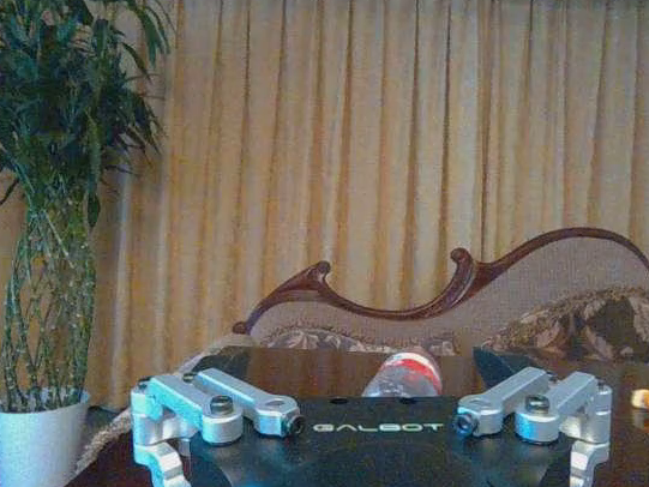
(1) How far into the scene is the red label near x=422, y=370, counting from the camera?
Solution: About 16.9in.
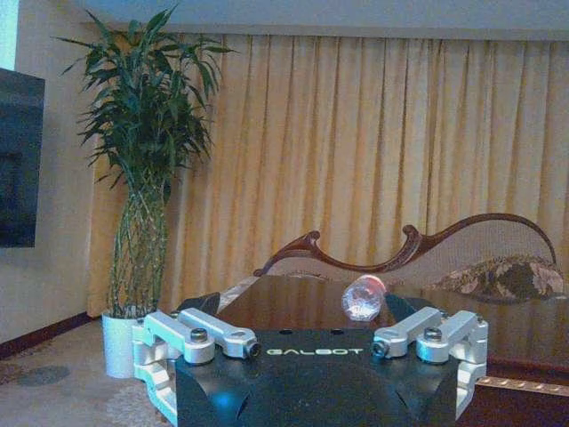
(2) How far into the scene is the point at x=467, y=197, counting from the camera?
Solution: About 101.4in.
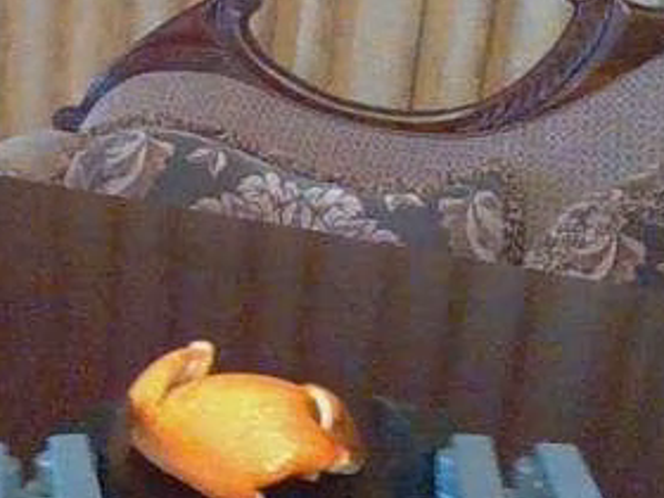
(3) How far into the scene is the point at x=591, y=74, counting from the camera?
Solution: About 60.6in.
